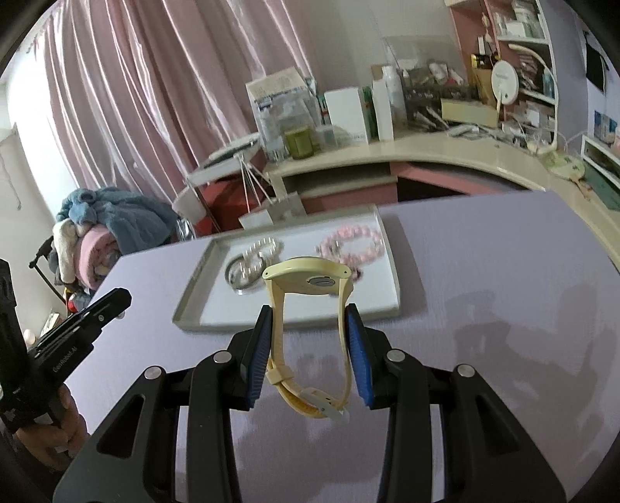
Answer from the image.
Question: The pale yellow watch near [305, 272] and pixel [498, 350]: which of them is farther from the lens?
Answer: Pixel [498, 350] lies farther out.

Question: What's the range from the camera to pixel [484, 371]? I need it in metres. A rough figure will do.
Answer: Roughly 0.16 m from the viewpoint.

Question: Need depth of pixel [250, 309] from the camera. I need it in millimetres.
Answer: It's about 306 mm away.

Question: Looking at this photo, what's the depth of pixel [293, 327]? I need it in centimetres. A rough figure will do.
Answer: I'd estimate 26 cm.

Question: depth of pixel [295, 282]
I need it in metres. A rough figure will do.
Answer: Depth: 0.13 m.

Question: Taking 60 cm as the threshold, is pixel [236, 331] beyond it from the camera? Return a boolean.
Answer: false

